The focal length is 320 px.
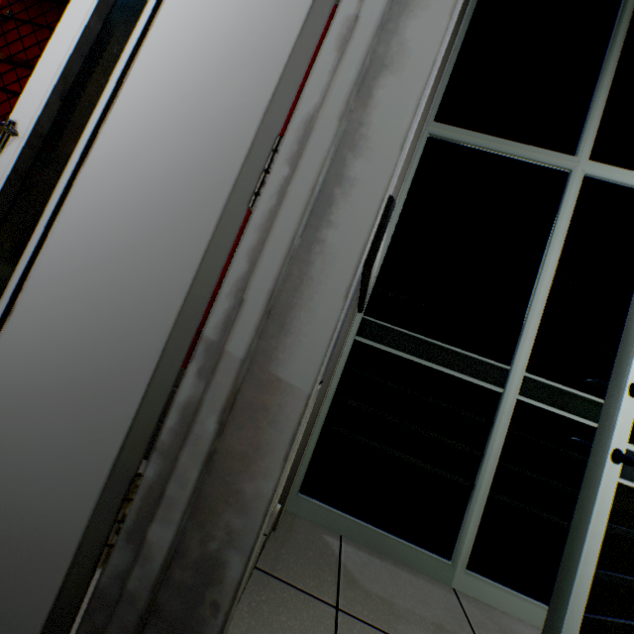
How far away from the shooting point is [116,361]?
1.97 ft

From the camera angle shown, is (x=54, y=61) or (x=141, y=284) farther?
(x=54, y=61)

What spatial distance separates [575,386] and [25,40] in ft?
11.4

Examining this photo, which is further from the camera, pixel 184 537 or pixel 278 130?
pixel 278 130

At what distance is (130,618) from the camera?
0.54 m

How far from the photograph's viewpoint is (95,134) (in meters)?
0.80

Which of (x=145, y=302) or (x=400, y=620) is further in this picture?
(x=400, y=620)

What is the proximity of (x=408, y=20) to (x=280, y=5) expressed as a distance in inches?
11.0

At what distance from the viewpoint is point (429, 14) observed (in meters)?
0.69

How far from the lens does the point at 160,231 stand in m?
0.64

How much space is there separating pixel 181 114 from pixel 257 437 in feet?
2.33

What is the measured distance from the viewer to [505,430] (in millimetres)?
1401

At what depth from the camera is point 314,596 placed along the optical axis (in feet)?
3.26

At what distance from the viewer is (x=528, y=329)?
1456 mm

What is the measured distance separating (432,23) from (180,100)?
58 cm

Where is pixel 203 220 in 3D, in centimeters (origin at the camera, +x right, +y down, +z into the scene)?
(-22, -19, 61)

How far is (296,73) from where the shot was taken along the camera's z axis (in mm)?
666

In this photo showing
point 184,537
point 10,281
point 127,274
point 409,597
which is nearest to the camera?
point 184,537

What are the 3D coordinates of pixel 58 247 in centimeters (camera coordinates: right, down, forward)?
(-61, -16, 75)

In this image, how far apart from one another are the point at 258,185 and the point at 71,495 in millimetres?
673

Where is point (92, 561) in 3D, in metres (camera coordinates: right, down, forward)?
(-0.40, 0.43, 0.56)

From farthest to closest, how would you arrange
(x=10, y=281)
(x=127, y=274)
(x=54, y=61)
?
(x=54, y=61) → (x=10, y=281) → (x=127, y=274)

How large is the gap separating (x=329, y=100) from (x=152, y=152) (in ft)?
1.34
